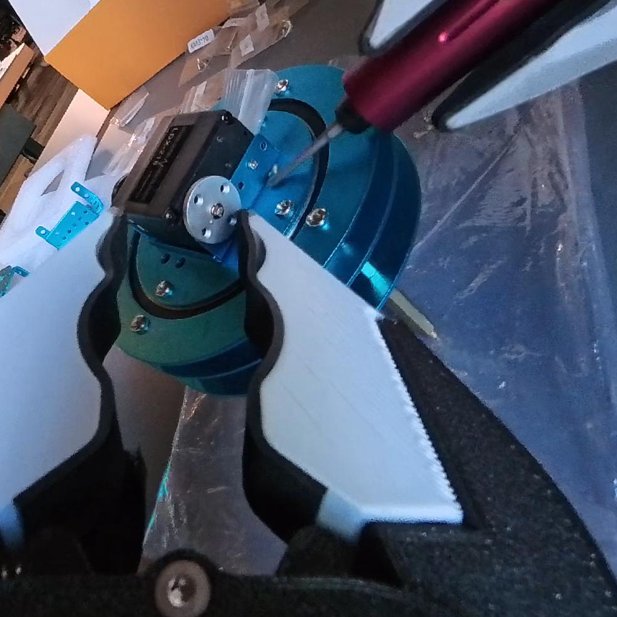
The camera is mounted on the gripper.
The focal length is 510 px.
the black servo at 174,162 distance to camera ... 15 cm
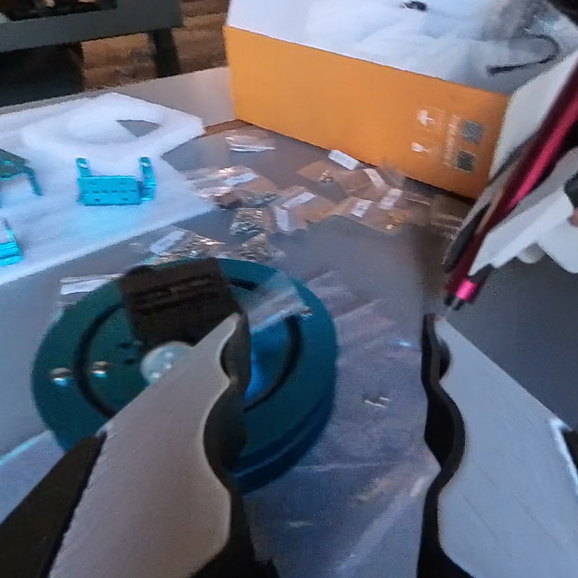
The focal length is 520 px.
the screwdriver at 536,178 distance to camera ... 30 cm
